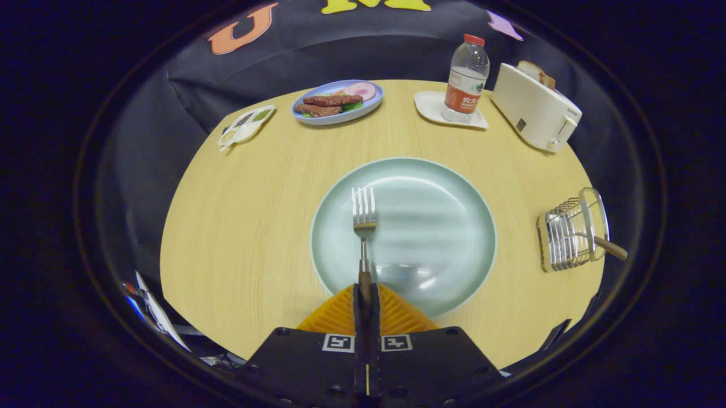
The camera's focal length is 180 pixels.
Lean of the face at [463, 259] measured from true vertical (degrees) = 82 deg
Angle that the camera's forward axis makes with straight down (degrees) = 26 deg
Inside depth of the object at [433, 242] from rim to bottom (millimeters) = 22 millimeters
